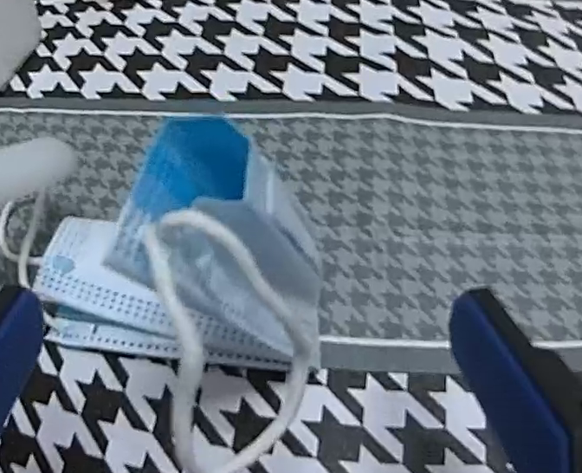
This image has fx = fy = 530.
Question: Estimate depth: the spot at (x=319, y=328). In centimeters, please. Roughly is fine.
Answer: ~17 centimeters

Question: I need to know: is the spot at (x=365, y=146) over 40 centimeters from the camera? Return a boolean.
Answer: False

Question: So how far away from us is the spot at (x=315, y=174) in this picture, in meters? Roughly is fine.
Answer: ~0.21 meters

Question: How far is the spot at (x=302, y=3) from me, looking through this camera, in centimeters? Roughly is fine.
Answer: ~29 centimeters

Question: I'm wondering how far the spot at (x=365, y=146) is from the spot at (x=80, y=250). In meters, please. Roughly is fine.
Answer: ~0.12 meters

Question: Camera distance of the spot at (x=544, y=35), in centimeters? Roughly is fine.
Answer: ~26 centimeters

